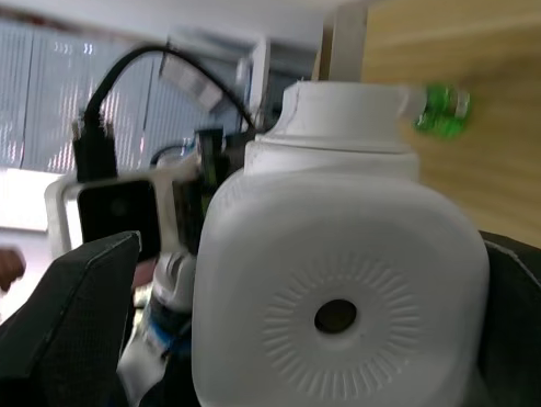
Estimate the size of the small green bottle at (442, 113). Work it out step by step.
Physical size ≈ 4.1 cm
Opposite edges: (435, 135), (452, 85)
Size in the image = √((452 − 435)² + (135 − 85)²) = 53 px
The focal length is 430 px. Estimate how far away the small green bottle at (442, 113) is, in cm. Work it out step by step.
Distance from the camera = focal length × physical size / size in the image = 430 × 4.1 / 53 = 33.3 cm
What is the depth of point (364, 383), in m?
0.086
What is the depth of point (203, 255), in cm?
8.3
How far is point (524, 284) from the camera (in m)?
0.073
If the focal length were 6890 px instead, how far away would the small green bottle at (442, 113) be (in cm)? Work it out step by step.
Distance from the camera = focal length × physical size / size in the image = 6890 × 4.1 / 53 = 533.0 cm
